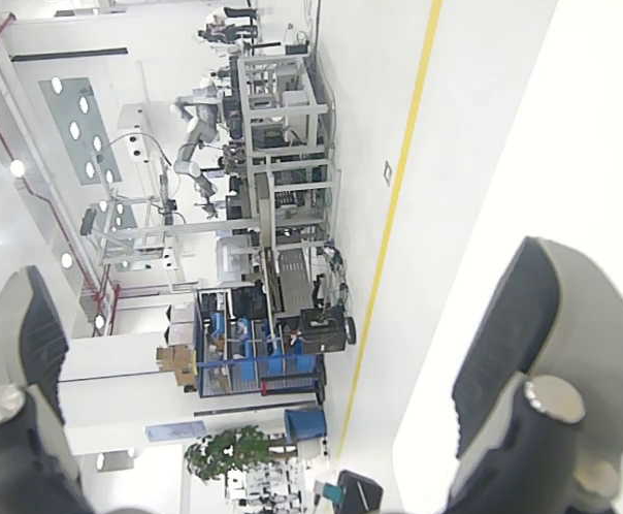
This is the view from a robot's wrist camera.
Input: Who's closer to the camera, the surface at (413, 165) or the surface at (399, 340)?
Output: surface at (413, 165)
Input: Check which of the surface at (358, 154) and the surface at (404, 436) is farther from the camera.
Output: surface at (358, 154)
Input: Depth-wise, which is further back, the surface at (326, 28) or the surface at (76, 299)?
Output: surface at (76, 299)
